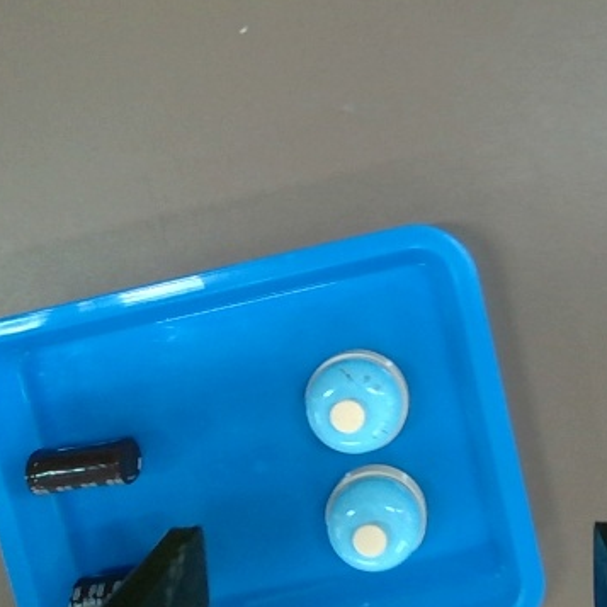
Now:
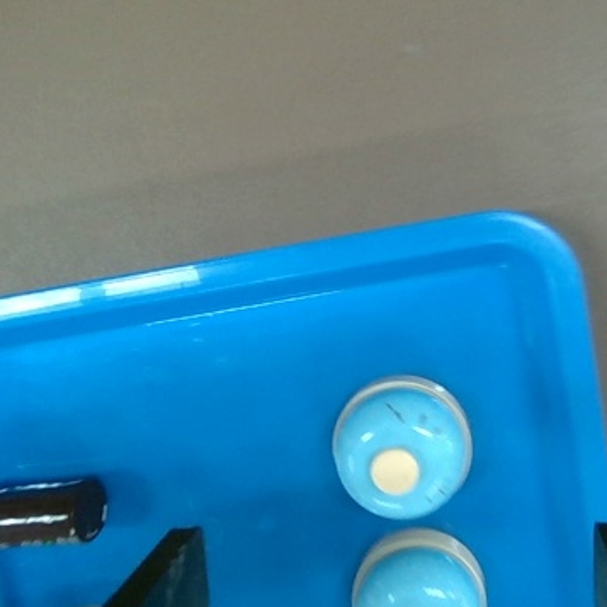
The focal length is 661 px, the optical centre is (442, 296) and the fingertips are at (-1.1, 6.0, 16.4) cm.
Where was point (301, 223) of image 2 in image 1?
[276, 240]
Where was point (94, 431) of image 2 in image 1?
[128, 402]
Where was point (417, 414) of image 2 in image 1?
[362, 375]
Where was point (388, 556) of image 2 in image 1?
[350, 484]
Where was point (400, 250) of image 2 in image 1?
[345, 257]
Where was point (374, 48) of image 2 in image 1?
[321, 108]
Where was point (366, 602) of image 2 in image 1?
[334, 516]
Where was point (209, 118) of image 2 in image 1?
[203, 166]
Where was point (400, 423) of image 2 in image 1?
[350, 382]
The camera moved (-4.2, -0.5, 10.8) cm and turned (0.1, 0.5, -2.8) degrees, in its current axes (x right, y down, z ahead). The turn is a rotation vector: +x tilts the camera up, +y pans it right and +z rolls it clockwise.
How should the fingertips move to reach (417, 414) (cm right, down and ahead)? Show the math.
Same point in image 1: (362, 375)
Lens distortion: small
Corrected for the turn = (362, 375) rotated by (-0.1, -0.5, 2.8) degrees = (352, 372)
Disparity in x = 352 − 417 = -65 px
Pixels from centre = 352 − 442 = -90 px
Depth = (focal length × move right − pixels from centre × move ahead) / disparity = (661 × (-4.2) − (-90) × 10.8) / (-65) = (-2776.2 − (-972)) / (-65) = -1804.2 / (-65) = 27.8 cm
Right of the camera = (x − centre x) × depth / focal length = (417 − 442) × 27.8 / 661 = -1.1 cm
Down from the camera = (y − centre y) × depth / focal length = (414 − 296) × 27.8 / 661 = 5.0 cm
From the fingertips = (right, down, depth) − fingertips = (-1.1, 5.0, 27.8) − (-1.1, 6.0, 16.4) = (0.0, -1.0, 11.4) cm
Between the fingers? no
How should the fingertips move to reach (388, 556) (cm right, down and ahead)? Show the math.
Same point in image 1: (350, 484)
Lens distortion: small
Corrected for the turn = (350, 484) rotated by (-0.1, -0.5, 2.8) degrees = (335, 481)
Disparity in y = 481 − 556 = -75 px
Pixels from centre = 481 − 296 = 185 px
Depth = (focal length × move down − pixels from centre × move ahead) / disparity = (661 × (-0.5) − 185 × 10.8) / (-75) = (-330.5 − 1998) / (-75) = -2328.5 / (-75) = 31.0 cm
Right of the camera = (x − centre x) × depth / focal length = (388 − 442) × 31.0 / 661 = -2.5 cm
Down from the camera = (y − centre y) × depth / focal length = (556 − 296) × 31.0 / 661 = 12.2 cm
From the fingertips = (right, down, depth) − fingertips = (-2.5, 12.2, 31.0) − (-1.1, 6.0, 16.4) = (-1.4, 6.2, 14.6) cm
Between the fingers? no
